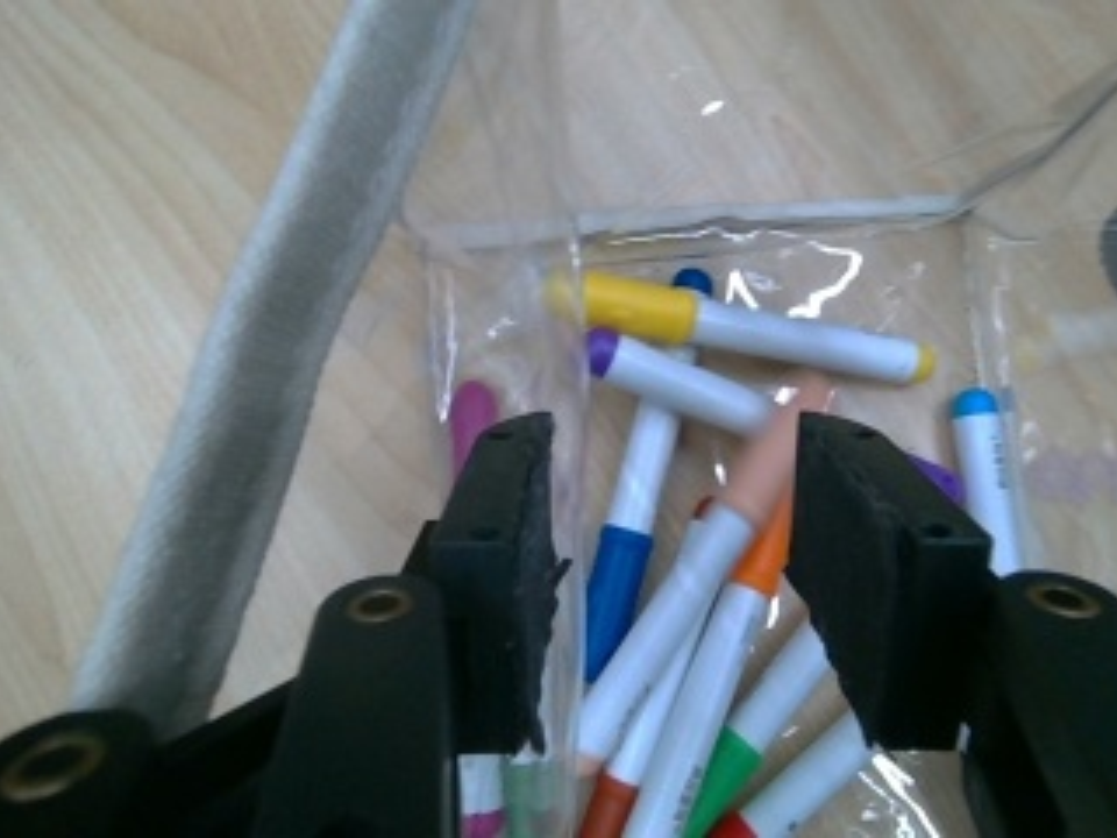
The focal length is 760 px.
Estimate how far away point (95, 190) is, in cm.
25.2
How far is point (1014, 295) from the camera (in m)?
0.28
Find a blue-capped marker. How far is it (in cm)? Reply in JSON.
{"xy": [986, 459], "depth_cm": 24.7}
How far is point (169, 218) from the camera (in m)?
0.25
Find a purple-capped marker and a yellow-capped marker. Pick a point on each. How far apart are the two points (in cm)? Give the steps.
Purple-capped marker: pixel (682, 389), depth: about 23.3 cm
Yellow-capped marker: pixel (745, 333), depth: about 23.6 cm
Gap across the image: about 2.7 cm
Depth gap = 23.6 - 23.3 = 0.3 cm
Total distance = sqrt(gap across the image^2 + depth gap^2) = sqrt(2.7^2 + 0.3^2) = 2.7 cm
